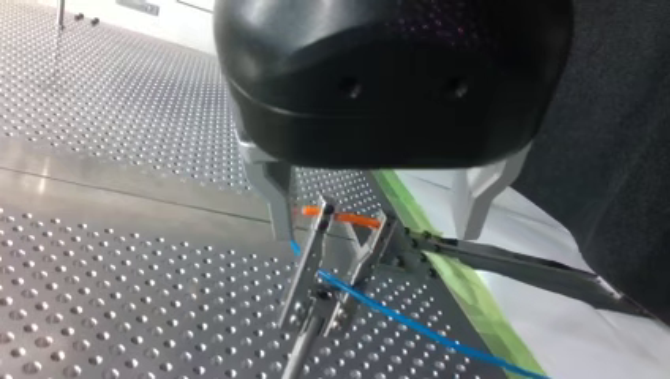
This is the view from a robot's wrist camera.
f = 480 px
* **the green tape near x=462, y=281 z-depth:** 20.7 inches
